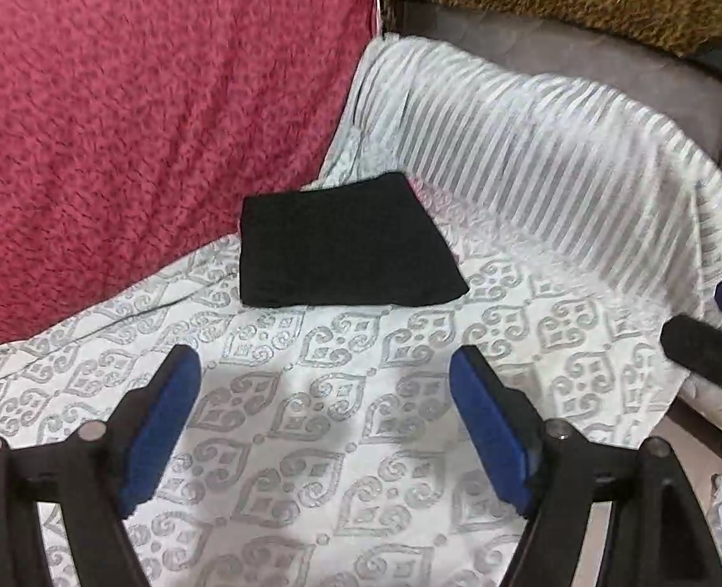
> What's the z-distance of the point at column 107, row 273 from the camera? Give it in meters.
0.456 m
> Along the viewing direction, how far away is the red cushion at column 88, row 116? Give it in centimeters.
35.7 cm
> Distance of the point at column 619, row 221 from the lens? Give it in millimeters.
401 mm
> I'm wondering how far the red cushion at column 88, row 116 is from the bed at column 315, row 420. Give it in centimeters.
45.0 cm
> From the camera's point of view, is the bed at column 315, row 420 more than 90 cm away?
no
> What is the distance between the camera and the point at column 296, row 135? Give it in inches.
22.6 in
